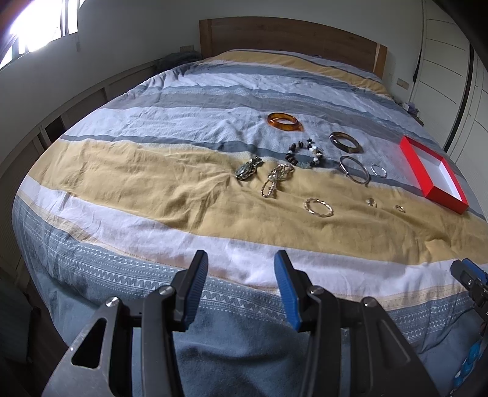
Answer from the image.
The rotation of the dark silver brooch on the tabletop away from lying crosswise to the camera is 51 degrees.
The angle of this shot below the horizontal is 48 degrees.
